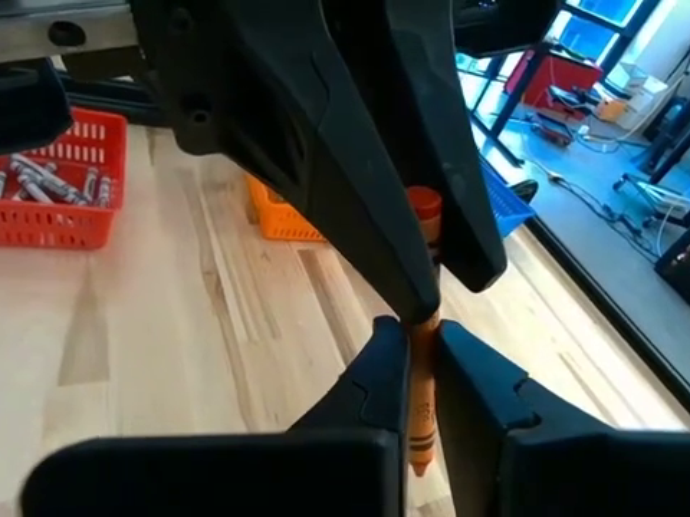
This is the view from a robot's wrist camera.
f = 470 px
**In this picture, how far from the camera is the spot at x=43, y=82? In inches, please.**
4.8 in, roughly.

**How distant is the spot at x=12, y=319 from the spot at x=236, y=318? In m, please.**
That's roughly 0.159 m.

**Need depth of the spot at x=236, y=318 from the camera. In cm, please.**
The spot at x=236, y=318 sits about 41.9 cm away.

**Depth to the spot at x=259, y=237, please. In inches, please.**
19.9 in, roughly.

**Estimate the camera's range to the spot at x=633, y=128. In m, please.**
It's about 4.516 m away.

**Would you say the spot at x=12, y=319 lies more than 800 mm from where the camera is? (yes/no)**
no

